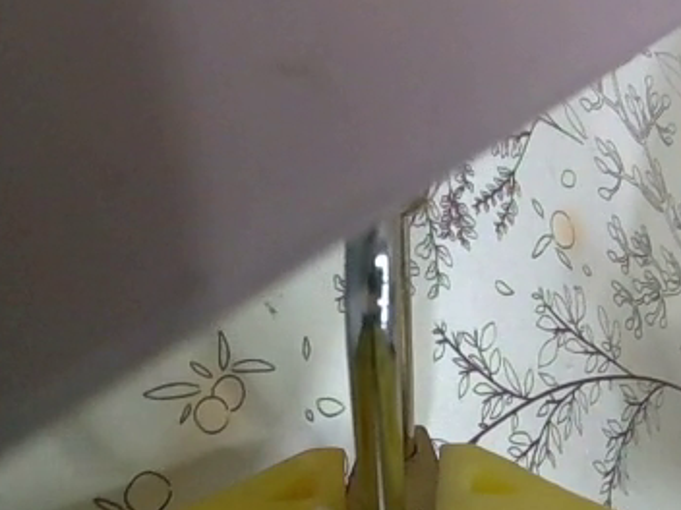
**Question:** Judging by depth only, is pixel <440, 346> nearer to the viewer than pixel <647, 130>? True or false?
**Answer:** True.

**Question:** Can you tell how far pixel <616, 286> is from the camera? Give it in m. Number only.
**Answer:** 0.178

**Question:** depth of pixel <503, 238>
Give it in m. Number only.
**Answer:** 0.152

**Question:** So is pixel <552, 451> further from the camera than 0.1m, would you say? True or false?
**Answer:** True.

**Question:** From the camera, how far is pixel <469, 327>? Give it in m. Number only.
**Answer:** 0.140

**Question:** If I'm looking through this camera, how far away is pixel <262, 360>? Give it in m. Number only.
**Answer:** 0.109

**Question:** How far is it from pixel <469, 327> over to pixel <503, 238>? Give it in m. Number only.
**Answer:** 0.023

